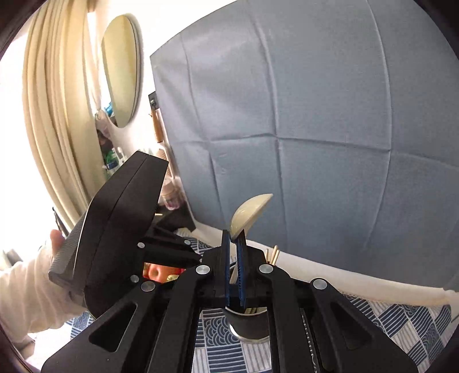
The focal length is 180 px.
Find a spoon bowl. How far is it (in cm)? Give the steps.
Pixel: (252, 212)
Edges: (238, 207), (256, 219)
Apparent span = √((256 − 238)² + (219 − 207)²) = 22 px
True span ≈ 1.7 cm
Distance from the camera = focal length × true span ÷ apparent span = 180 × 1.7 ÷ 22 = 13.9 cm
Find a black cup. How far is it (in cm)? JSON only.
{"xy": [250, 327], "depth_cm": 20.9}
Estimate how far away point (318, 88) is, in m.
0.218
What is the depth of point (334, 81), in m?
0.195
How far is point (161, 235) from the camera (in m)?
0.175
